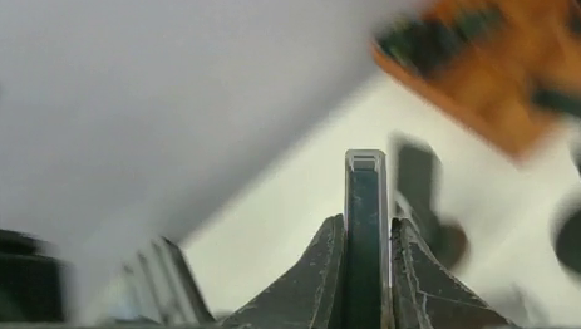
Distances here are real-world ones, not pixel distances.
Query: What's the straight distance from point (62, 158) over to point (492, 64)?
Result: The distance is about 24.6 inches.
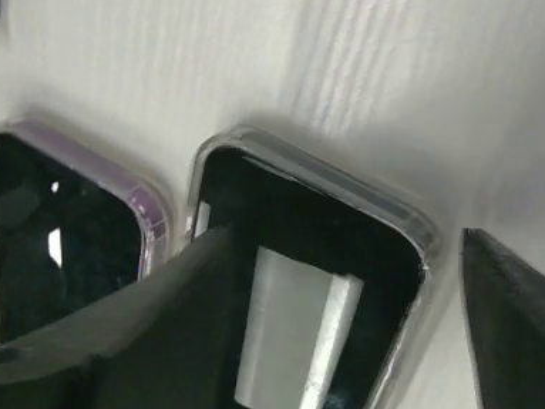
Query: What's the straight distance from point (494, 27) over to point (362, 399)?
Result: The distance is about 4.5 inches.
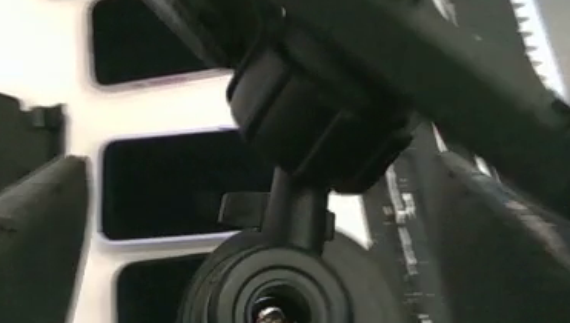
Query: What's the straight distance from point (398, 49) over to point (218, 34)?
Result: The distance is about 1.3 inches.
